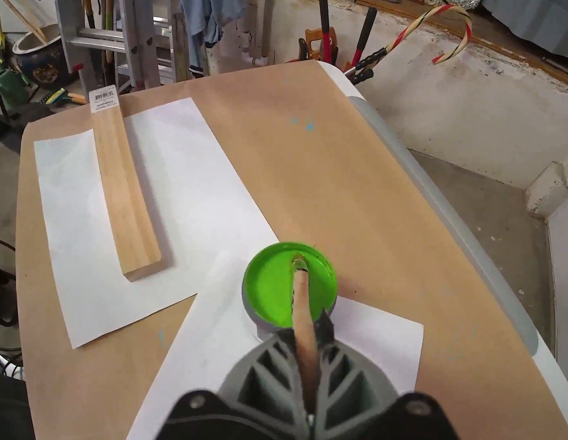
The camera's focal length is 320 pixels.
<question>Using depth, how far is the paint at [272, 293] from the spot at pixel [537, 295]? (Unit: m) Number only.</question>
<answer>1.423</answer>
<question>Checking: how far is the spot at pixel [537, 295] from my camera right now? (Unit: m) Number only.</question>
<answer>1.133</answer>
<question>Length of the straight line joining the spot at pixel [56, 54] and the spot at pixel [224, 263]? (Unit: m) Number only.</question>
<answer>1.964</answer>
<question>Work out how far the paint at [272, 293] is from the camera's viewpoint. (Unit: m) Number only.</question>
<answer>0.222</answer>
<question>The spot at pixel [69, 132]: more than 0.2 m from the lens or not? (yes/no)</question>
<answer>yes</answer>
